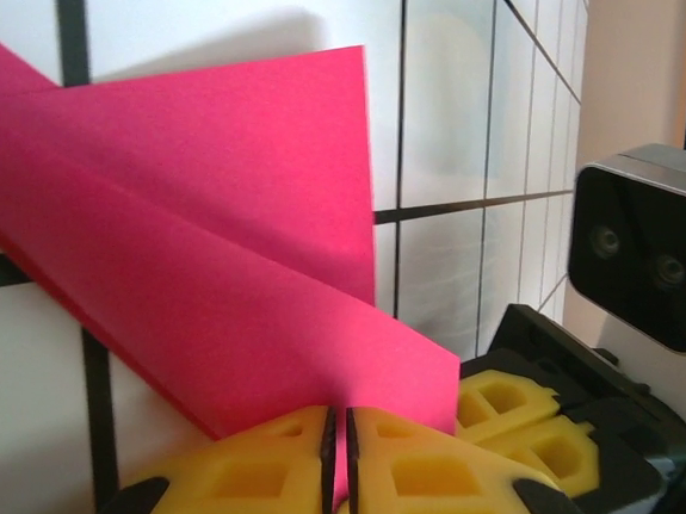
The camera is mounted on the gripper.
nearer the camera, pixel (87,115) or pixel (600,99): pixel (87,115)
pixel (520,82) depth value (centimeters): 27.7
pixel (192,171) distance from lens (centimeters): 7.4
